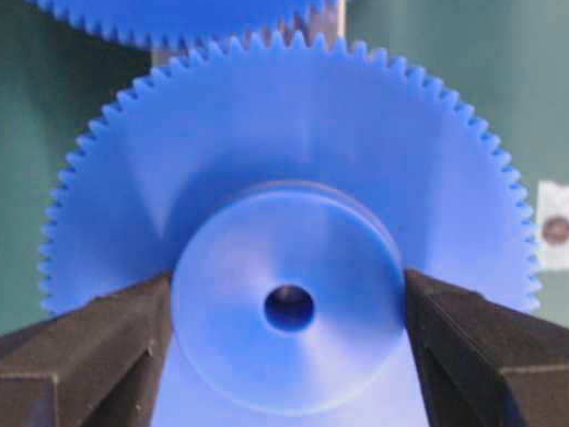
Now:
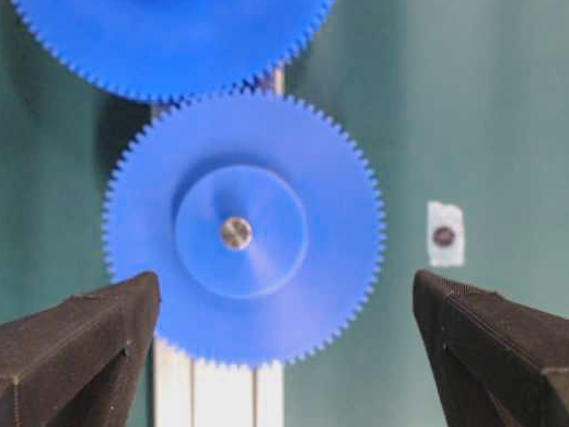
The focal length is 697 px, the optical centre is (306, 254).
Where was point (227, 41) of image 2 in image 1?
out of view
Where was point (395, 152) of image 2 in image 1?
[495, 113]
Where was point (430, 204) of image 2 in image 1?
[541, 185]
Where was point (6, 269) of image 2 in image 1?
out of view
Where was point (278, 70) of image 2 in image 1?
out of view
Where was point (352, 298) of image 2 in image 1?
hidden
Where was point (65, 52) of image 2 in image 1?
out of view
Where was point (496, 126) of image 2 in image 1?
out of view
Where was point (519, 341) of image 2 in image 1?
on the gripper
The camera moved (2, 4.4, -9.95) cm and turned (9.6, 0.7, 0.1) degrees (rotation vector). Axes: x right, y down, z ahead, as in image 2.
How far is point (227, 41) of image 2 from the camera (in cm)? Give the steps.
Same point in image 1: out of view, so can't triangulate
Depth ≈ 31.2 cm
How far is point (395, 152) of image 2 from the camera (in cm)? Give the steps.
Same point in image 1: (495, 113)
Lens distortion: small
With the camera's turn undone = (495, 113) rotated by (-9.6, -0.7, -0.1) degrees = (482, 232)
Parallax in x = 482 − 395 = 87 px
Pixels from centre = 482 − 306 = 176 px
Depth = (focal length × move right − pixels from centre × move ahead) ÷ parallax = (697 × 2 − 176 × (-9.95)) ÷ 87 = (1394 − (-1751.2)) ÷ 87 = 3145.2 ÷ 87 = 36.2 cm
